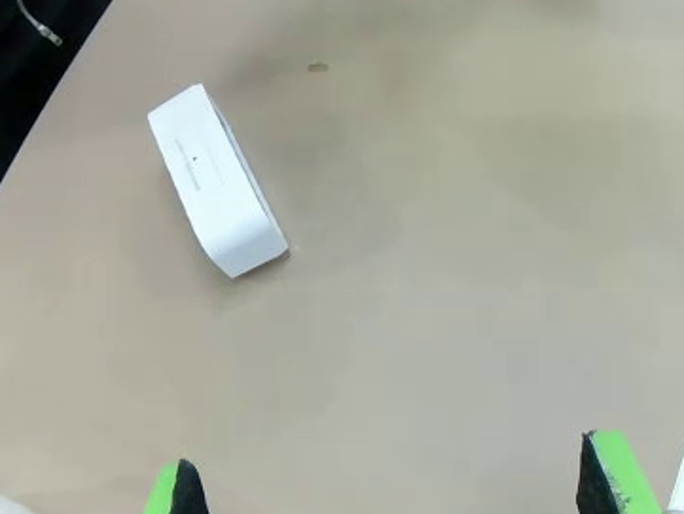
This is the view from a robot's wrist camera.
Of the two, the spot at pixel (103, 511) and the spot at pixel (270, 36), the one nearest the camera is the spot at pixel (103, 511).
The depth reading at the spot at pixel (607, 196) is 48.5 centimeters.
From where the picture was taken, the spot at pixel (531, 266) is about 47.4 centimeters away.
